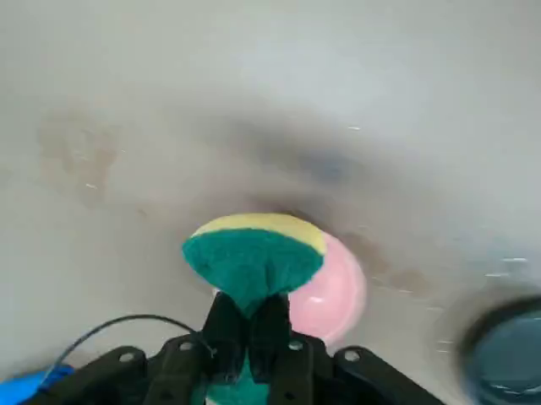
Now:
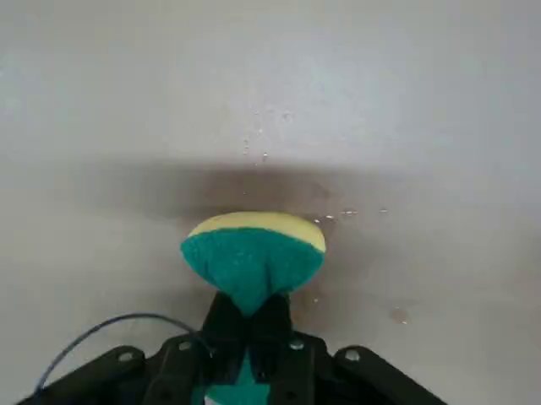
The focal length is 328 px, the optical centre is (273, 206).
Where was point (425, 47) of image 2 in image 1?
[168, 78]
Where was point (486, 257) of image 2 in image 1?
[188, 196]
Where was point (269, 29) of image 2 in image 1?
[92, 46]
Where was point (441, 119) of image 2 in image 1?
[172, 117]
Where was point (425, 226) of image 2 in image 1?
[159, 171]
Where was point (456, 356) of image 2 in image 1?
[168, 244]
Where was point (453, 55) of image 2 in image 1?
[181, 86]
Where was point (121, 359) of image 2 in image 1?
on the gripper
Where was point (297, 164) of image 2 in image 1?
[99, 120]
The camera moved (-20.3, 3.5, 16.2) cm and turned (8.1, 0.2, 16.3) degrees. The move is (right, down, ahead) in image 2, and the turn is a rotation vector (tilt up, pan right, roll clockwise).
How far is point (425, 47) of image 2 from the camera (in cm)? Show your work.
Match in image 1: (168, 78)
Lens distortion: small
Corrected for the turn = (168, 78) rotated by (-8.1, -0.2, -16.3) degrees = (146, 161)
Disparity in x = 146 − 425 = -279 px
Pixels from centre = 146 − 273 = -127 px
Depth = (focal length × move right − pixels from centre × move ahead) / disparity = (328 × (-20.3) − (-127) × 16.2) / (-279) = (-6658.4 − (-2057.4)) / (-279) = -4601 / (-279) = 16.5 cm
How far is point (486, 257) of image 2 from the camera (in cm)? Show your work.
Match in image 1: (188, 196)
Lens distortion: small
Corrected for the turn = (188, 196) rotated by (-8.1, -0.2, -16.3) degrees = (193, 267)
Disparity in x = 193 − 486 = -293 px
Pixels from centre = 193 − 273 = -80 px
Depth = (focal length × move right − pixels from centre × move ahead) / disparity = (328 × (-20.3) − (-80) × 16.2) / (-293) = (-6658.4 − (-1296)) / (-293) = -5362.4 / (-293) = 18.3 cm
